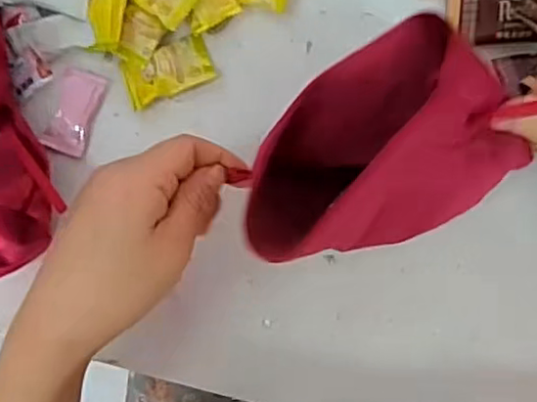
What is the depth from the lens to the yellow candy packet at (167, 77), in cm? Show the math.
Edges: (125, 84), (210, 57)
Real size parallel to the image plane ~ 5.7 cm
Size in the image = sqrt((210 - 125)**2 + (84 - 57)**2) = 89 px
Focal length ~ 600 px
Depth = focal length * real size / size in the image = 600 * 5.7 / 89 = 38.4 cm
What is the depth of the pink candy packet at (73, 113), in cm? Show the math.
Edges: (89, 72), (59, 153)
Real size parallel to the image plane ~ 5.6 cm
Size in the image = sqrt((89 - 59)**2 + (153 - 72)**2) = 86 px
Depth = focal length * real size / size in the image = 600 * 5.6 / 86 = 39.1 cm
